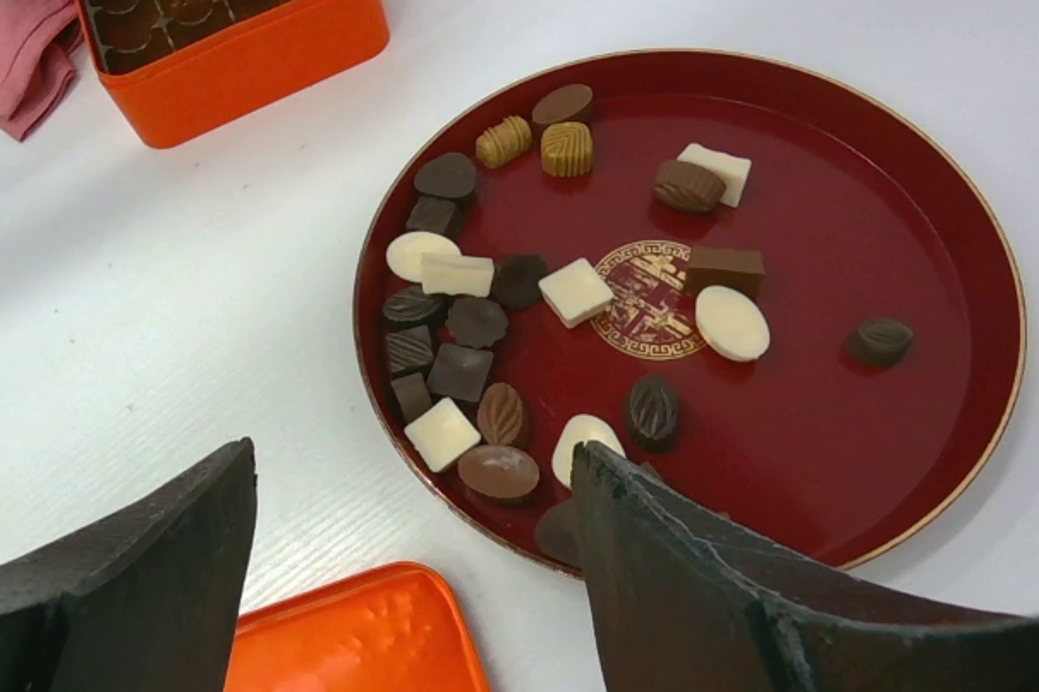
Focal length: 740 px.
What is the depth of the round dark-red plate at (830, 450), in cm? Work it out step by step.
Physical size ~ 29.9 cm
Opposite edges: (354, 311), (1022, 307)
Apparent size = sqrt((1022 - 354)**2 + (311 - 307)**2) = 668 px
Depth = focal length * physical size / apparent size = 740 * 29.9 / 668 = 33.1 cm
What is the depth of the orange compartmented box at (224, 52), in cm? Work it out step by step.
Physical size ~ 18.0 cm
Opposite edges: (91, 52), (376, 52)
Apparent size = 376 - 91 = 285 px
Depth = focal length * physical size / apparent size = 740 * 18.0 / 285 = 46.7 cm
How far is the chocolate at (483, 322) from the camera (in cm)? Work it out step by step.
Physical size ~ 2.9 cm
Opposite edges: (447, 322), (507, 322)
Apparent size = 507 - 447 = 60 px
Depth = focal length * physical size / apparent size = 740 * 2.9 / 60 = 35.8 cm
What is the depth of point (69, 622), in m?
0.07
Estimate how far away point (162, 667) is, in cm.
9.4
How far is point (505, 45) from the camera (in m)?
0.48
